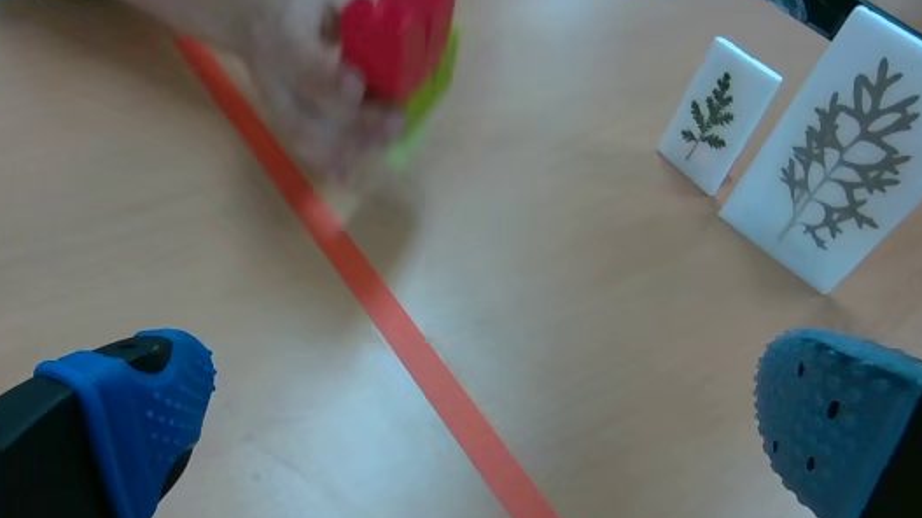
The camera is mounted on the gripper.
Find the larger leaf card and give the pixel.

(851, 153)

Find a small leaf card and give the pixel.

(719, 116)

